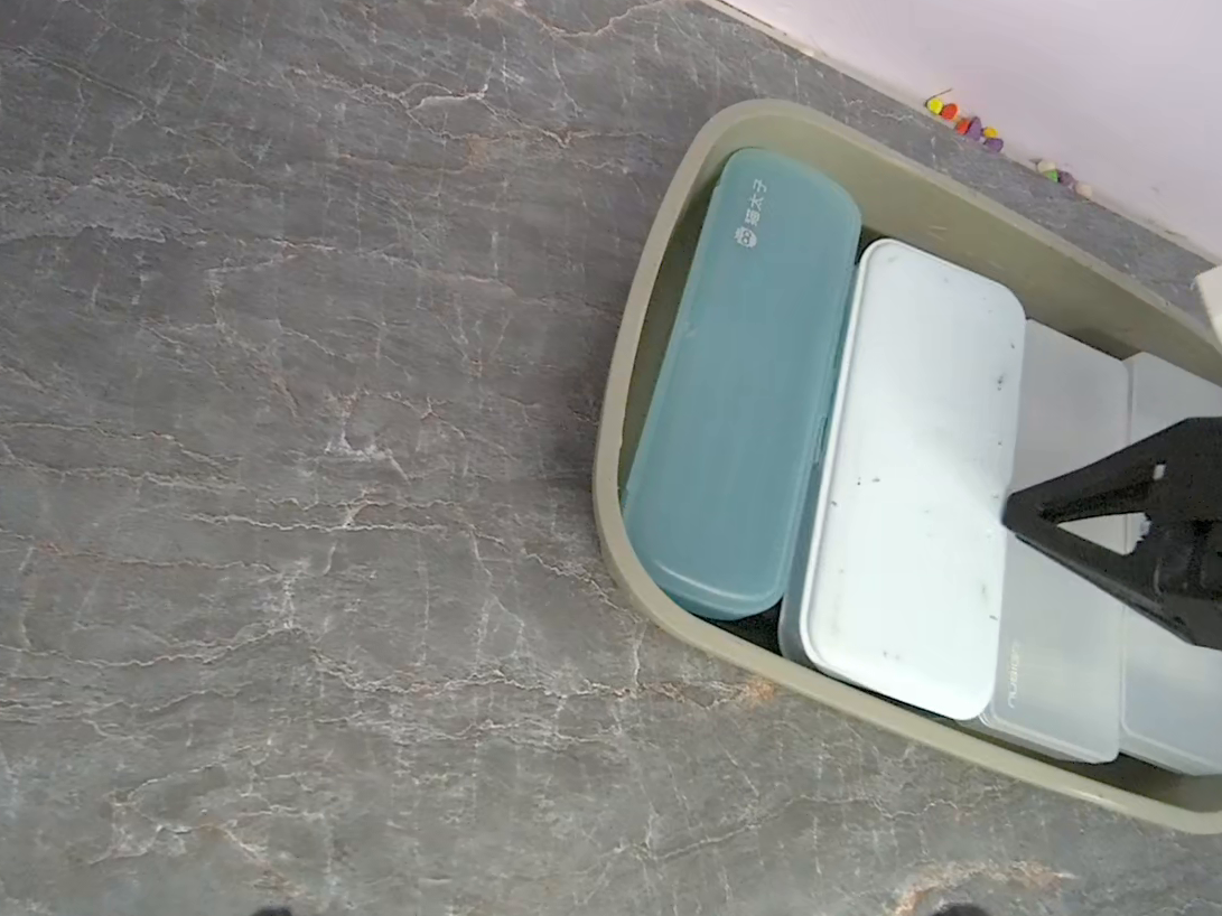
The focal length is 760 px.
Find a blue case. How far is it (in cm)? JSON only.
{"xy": [718, 480], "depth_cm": 31.7}
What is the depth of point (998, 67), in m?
0.48
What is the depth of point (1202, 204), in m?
0.54
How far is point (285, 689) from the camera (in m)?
0.30
